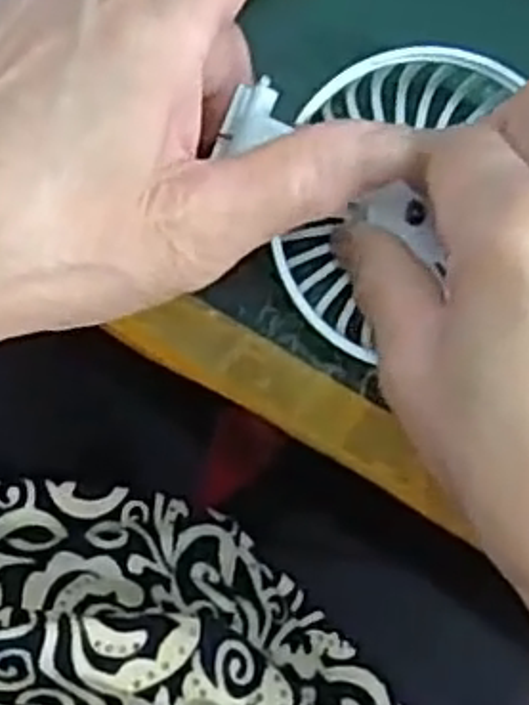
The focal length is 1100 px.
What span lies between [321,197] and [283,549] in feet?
1.04

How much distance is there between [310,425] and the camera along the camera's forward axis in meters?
0.34

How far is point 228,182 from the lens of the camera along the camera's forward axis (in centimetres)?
25.9

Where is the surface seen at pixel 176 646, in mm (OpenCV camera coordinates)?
(-28, 94, 360)

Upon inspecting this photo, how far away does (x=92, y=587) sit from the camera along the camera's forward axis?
386 millimetres

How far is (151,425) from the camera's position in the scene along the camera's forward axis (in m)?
0.51

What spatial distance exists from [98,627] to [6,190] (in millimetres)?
161

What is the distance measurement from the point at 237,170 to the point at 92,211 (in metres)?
0.04

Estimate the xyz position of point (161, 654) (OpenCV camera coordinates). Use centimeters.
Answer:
(-3.3, 9.6, 35.8)

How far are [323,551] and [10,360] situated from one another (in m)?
0.18

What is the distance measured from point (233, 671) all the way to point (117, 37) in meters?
0.21

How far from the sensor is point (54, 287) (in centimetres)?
25.2

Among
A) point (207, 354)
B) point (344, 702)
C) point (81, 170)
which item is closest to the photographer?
point (81, 170)

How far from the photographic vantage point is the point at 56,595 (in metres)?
0.38

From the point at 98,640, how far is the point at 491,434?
0.522 feet

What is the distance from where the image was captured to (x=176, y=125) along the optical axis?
25.8cm

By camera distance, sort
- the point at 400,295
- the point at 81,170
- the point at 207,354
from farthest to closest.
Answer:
the point at 207,354 > the point at 400,295 > the point at 81,170

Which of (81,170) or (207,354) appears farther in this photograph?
(207,354)

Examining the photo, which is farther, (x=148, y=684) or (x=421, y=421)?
(x=148, y=684)

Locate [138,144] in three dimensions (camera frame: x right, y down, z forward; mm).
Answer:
(-29, -48, 251)

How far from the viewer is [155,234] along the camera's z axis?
25.3 centimetres

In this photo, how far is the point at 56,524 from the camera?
0.41 meters
